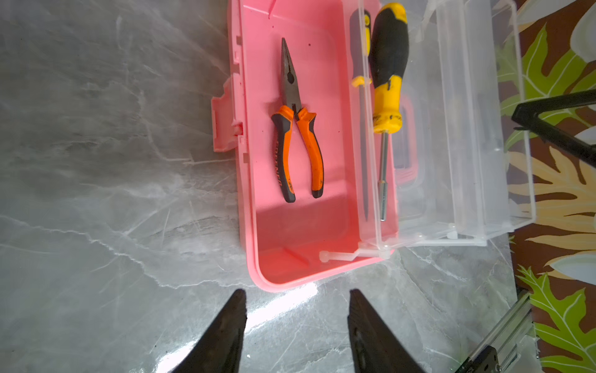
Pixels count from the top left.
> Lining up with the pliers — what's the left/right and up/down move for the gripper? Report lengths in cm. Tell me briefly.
Translate 0.4 cm left and 5.3 cm up.
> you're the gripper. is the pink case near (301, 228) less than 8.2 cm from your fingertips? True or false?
false
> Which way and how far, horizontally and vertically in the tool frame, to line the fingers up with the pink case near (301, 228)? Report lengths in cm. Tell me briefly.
Go 0.8 cm right and 6.5 cm down.
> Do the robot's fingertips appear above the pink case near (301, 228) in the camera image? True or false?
False.
